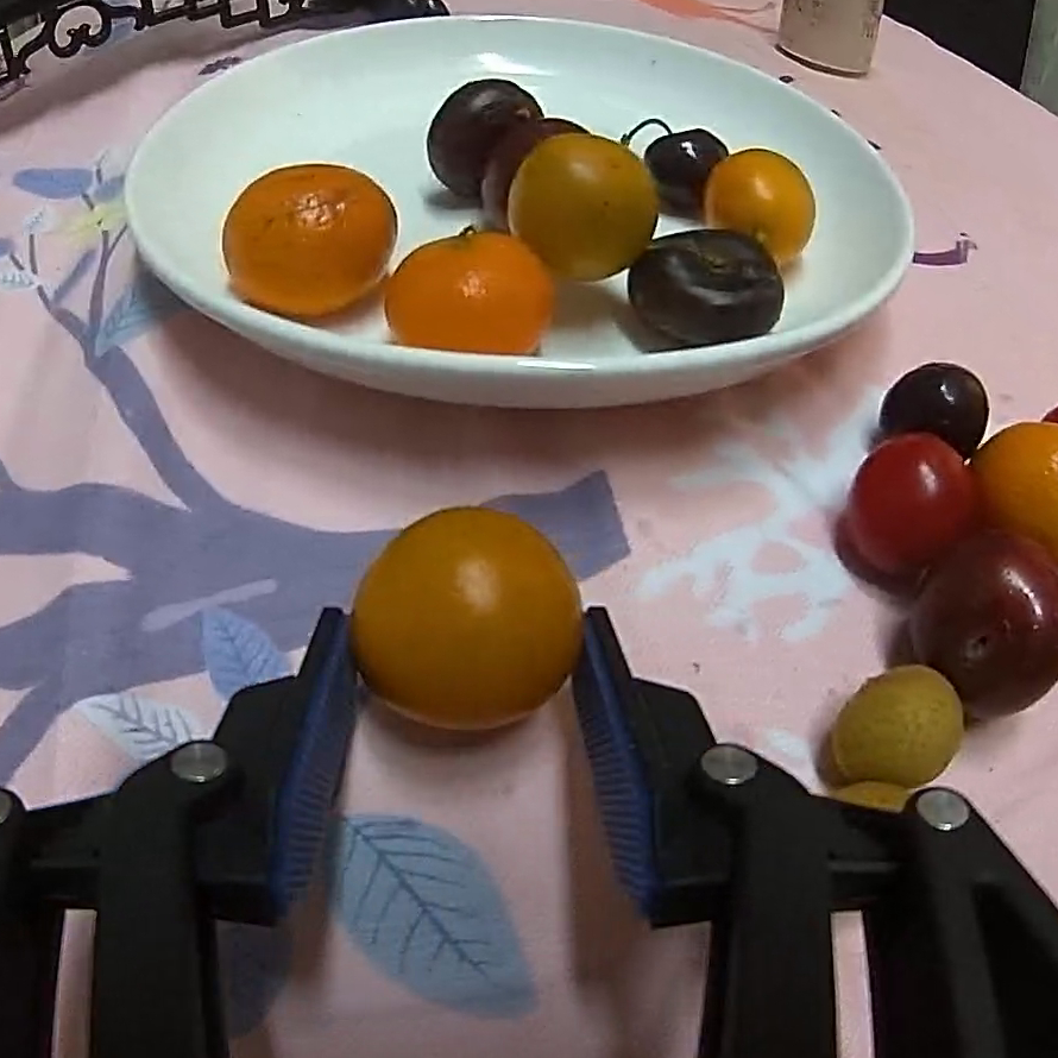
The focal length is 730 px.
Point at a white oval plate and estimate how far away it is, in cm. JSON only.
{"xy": [351, 95], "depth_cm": 28.4}
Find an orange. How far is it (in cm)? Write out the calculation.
Pixel: (312, 234)
Edges: (222, 241), (395, 241)
Apparent size = 395 − 222 = 173 px
True size ≈ 4.4 cm
Depth = focal length × true size / apparent size = 730 × 4.4 / 173 = 18.6 cm
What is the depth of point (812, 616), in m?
0.14
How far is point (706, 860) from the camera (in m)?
0.07
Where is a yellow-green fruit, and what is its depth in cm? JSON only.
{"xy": [899, 734], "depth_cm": 10.3}
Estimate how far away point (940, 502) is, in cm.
12.9
